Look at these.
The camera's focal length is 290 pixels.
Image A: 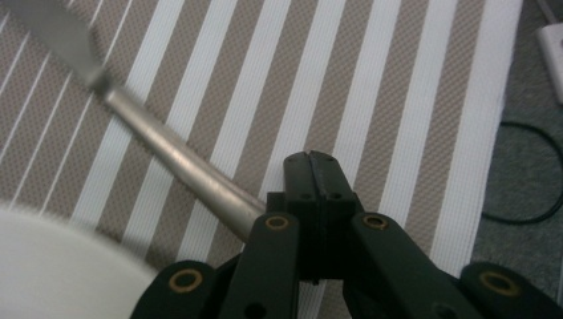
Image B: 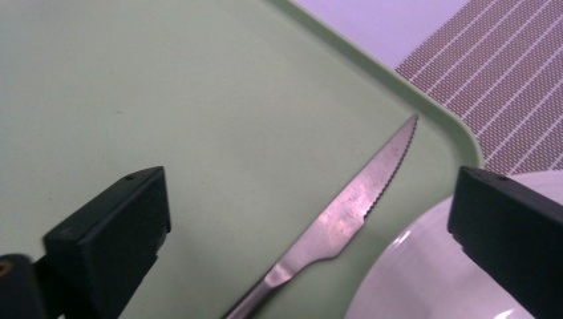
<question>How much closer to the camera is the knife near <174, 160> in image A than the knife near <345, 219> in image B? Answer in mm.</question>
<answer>44 millimetres.</answer>
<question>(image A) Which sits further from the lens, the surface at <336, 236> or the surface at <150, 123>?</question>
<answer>The surface at <150, 123>.</answer>
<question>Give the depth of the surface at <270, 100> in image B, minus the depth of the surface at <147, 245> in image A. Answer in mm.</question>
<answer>78 millimetres.</answer>
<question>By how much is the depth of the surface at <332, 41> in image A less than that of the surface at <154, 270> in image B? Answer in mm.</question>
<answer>38 millimetres.</answer>
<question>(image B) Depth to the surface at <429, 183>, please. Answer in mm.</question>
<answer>161 millimetres.</answer>
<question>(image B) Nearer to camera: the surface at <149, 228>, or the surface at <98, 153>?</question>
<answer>The surface at <149, 228>.</answer>
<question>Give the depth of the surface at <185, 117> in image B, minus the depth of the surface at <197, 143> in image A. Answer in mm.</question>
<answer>75 millimetres.</answer>
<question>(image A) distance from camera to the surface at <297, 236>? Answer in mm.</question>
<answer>65 millimetres.</answer>
